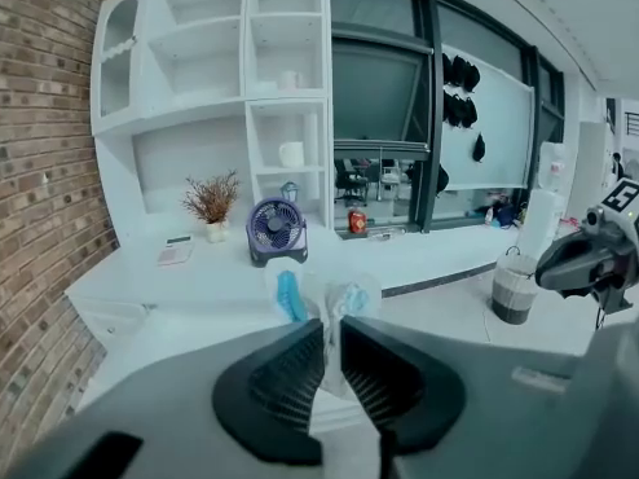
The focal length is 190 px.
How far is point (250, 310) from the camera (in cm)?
47.5
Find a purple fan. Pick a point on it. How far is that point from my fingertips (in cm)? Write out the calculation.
Where the fingertips would meet: at (337, 315), depth ≈ 11.0 cm
Purple fan: at (274, 228), depth ≈ 51.6 cm
Ahead = object depth - fingertip depth = 51.6 - 11.0 = 40.6 cm
Right of the fingertips ≈ -14.2 cm
Down from the fingertips ≈ -4.6 cm
Straight-line distance = √(ahead² + right² + down²) = √(40.6² + (-14.2)² + (-4.6)²) = 43.3 cm
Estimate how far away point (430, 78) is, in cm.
114.1
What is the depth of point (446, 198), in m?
1.66
